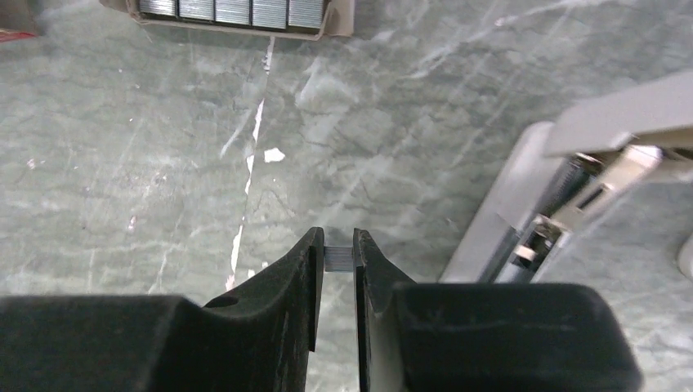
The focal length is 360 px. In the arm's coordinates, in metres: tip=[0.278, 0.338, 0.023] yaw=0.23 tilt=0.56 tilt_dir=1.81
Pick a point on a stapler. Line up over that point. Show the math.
Stapler: at (617, 139)
Spot straight below the gripper: (340, 224)
Error right in the image ≈ 0.082 m
Error up in the image ≈ 0.048 m
Image right, in the arm's axes = (cos(yaw), sin(yaw)) = (cos(0.23), sin(0.23)) = (0.974, 0.228)
Image up, in the arm's axes = (-sin(yaw), cos(yaw)) = (-0.228, 0.974)
Move = error right × image right + error up × image up = 0.082 × (0.974, 0.228) + 0.048 × (-0.228, 0.974) = (0.069, 0.065) m
New position = tip + move = (0.278, 0.338) + (0.069, 0.065) = (0.347, 0.403) m
Length of the move = √(0.069² + 0.065²) = 0.095 m
Lined up before moving (within 0.02 m)? 0.095 ≥ 0.02, so no
